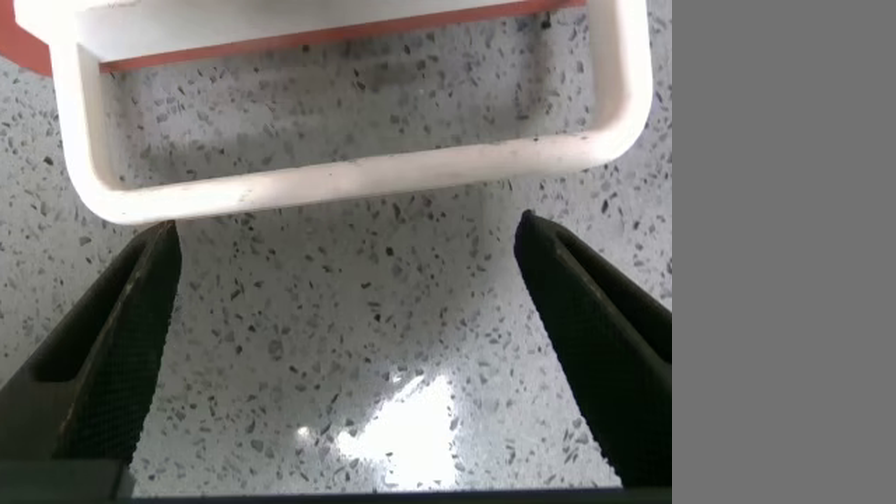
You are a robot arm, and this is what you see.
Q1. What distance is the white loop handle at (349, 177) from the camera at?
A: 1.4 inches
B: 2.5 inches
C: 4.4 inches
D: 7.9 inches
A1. C

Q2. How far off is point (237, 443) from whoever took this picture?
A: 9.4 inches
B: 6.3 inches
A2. B

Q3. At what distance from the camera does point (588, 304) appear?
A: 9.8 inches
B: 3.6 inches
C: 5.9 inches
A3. B

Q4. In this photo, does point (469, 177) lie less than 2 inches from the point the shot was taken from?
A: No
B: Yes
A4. A

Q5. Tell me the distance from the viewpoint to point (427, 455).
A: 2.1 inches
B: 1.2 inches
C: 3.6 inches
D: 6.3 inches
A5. D

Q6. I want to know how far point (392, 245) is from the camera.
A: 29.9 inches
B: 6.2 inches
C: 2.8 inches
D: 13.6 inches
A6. B

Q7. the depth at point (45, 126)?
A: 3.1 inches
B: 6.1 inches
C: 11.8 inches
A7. B

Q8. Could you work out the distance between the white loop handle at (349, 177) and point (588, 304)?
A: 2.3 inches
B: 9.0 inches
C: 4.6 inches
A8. A

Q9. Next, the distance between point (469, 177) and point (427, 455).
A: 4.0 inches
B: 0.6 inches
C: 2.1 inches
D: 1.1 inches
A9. A

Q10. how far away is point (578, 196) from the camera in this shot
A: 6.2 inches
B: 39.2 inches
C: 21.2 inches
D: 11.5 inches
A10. A

